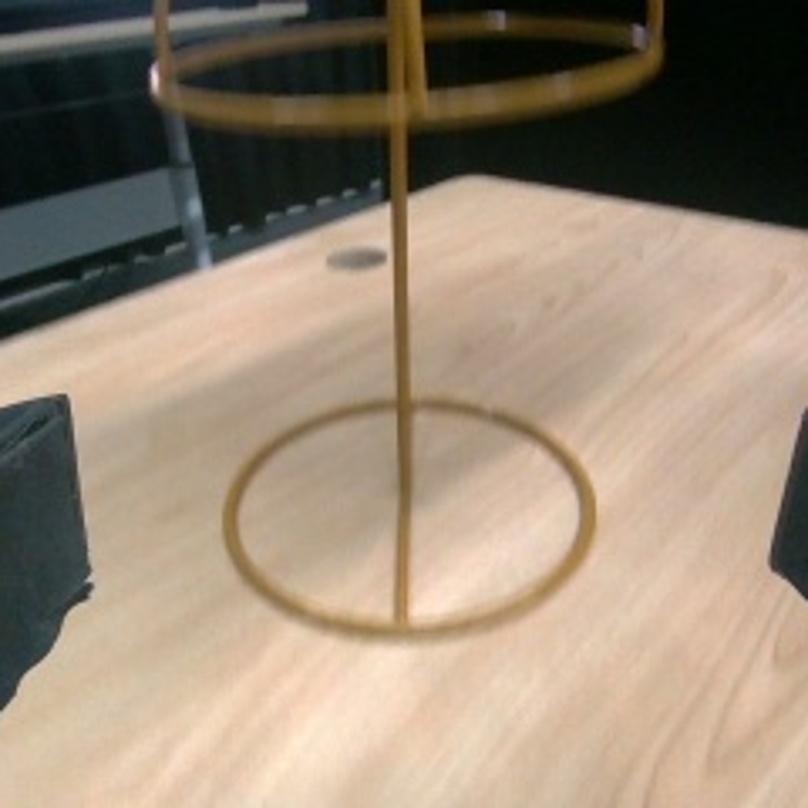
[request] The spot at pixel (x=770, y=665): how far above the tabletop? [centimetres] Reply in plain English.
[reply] The spot at pixel (x=770, y=665) is 0.0 centimeters above the tabletop.
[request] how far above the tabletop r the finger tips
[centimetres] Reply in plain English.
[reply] The tool tip's height over the tabletop is 14.0 centimeters.
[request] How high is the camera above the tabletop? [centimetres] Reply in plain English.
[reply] The camera is 20.6 centimeters above the tabletop.
